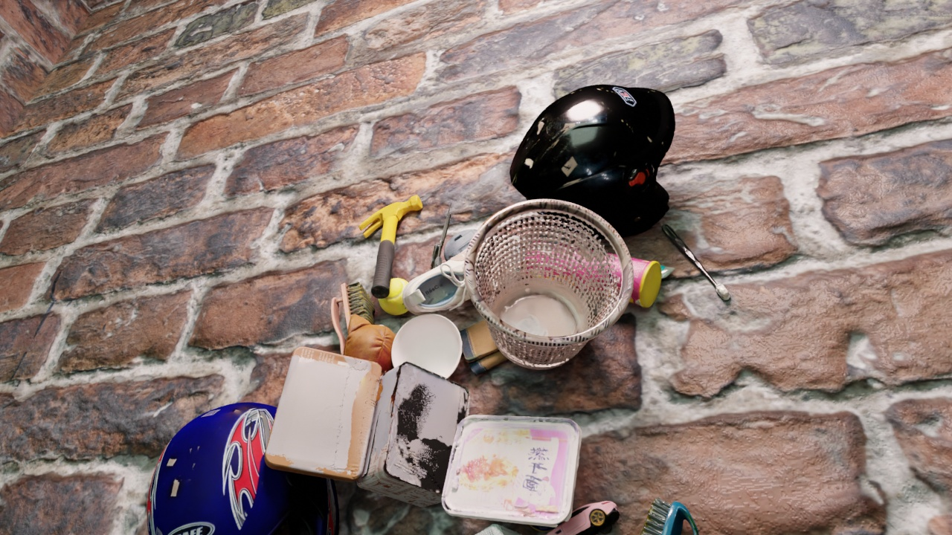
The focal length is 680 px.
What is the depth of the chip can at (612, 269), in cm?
108.5
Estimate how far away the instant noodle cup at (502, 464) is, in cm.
88.2
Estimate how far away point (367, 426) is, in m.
0.91
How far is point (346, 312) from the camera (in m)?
1.19
